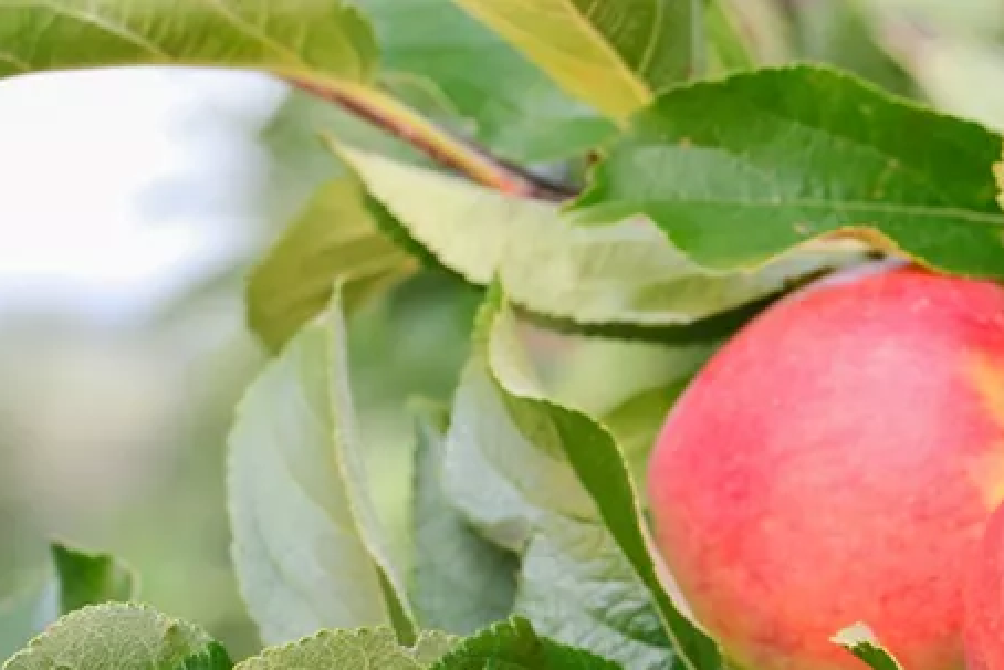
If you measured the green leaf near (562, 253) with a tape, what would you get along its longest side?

8.5 cm.

